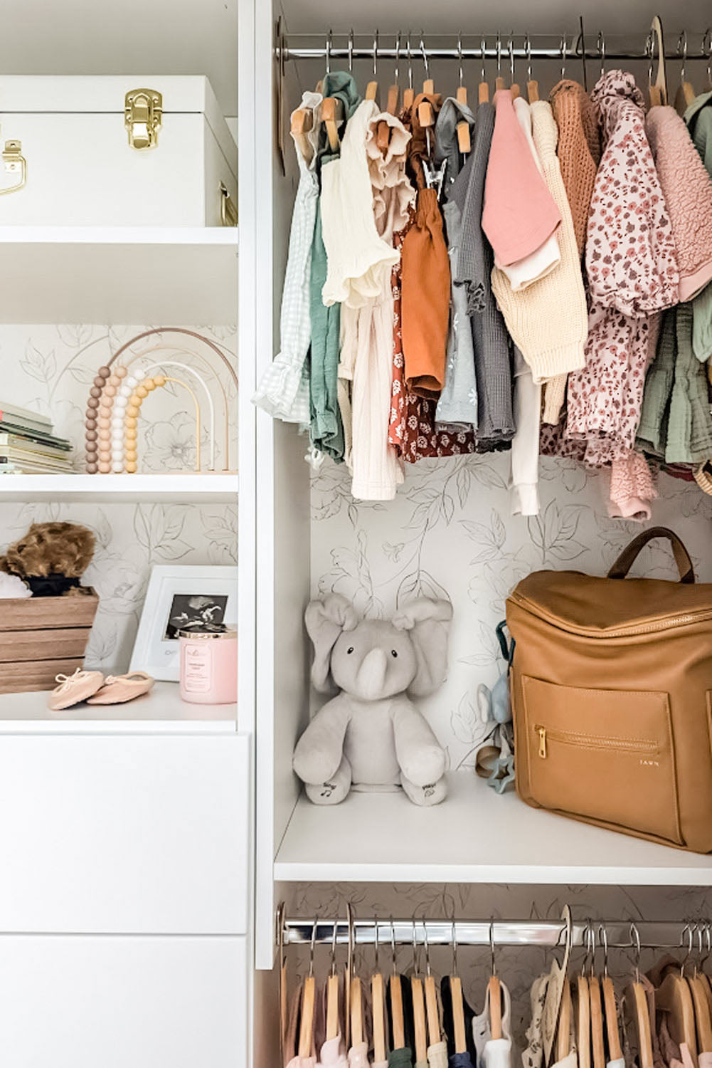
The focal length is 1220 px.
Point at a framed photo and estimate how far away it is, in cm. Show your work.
Position in the image: (181, 613)
Opposite edges: (132, 670), (220, 567)
Apparent size = √((220 - 132)² + (670 - 567)²) = 135 px
Physical size ≈ 20.9 cm
Distance from the camera = focal length × physical size / apparent size = 1220 × 20.9 / 135 = 188.9 cm
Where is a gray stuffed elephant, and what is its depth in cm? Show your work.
Position in the image: (375, 703)
Opposite edges: (366, 788), (381, 619)
Apparent size = √((381 - 366)² + (788 - 619)²) = 170 px
Physical size ≈ 25.7 cm
Distance from the camera = focal length × physical size / apparent size = 1220 × 25.7 / 170 = 184.4 cm
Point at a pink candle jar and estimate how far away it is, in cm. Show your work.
Position in the image: (208, 666)
Opposite edges: (207, 631), (210, 704)
Apparent size = √((210 - 207)² + (704 - 631)²) = 73 px
Physical size ≈ 9.9 cm
Distance from the camera = focal length × physical size / apparent size = 1220 × 9.9 / 73 = 165.5 cm
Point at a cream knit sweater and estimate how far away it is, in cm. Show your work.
Position in the image: (554, 292)
Opposite edges: (548, 102), (548, 378)
Apparent size = 378 - 102 = 276 px
Physical size ≈ 33.8 cm
Distance from the camera = focal length × physical size / apparent size = 1220 × 33.8 / 276 = 149.4 cm
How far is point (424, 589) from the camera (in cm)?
199.3
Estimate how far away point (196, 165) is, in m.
1.612
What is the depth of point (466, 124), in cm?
154.5
